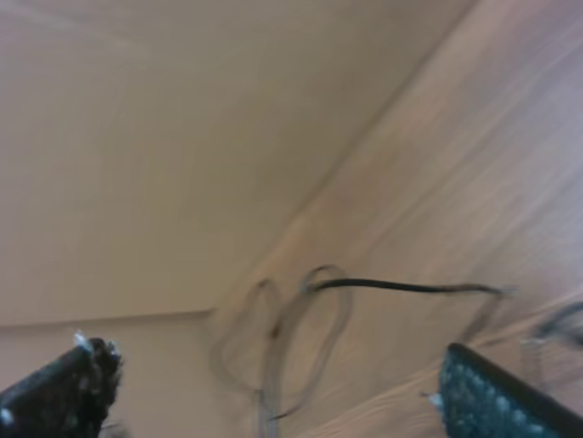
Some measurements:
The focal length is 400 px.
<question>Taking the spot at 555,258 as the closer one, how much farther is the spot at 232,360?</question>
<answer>approximately 55.3 cm</answer>
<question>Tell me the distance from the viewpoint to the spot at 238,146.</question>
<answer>approximately 61.3 cm</answer>
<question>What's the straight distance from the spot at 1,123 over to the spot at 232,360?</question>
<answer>approximately 77.0 cm</answer>
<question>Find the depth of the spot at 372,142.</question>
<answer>approximately 68.9 cm</answer>
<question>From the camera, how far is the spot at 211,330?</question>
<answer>approximately 111.5 cm</answer>
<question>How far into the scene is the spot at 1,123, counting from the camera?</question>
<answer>approximately 44.4 cm</answer>
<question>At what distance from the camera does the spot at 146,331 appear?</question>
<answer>approximately 103.1 cm</answer>
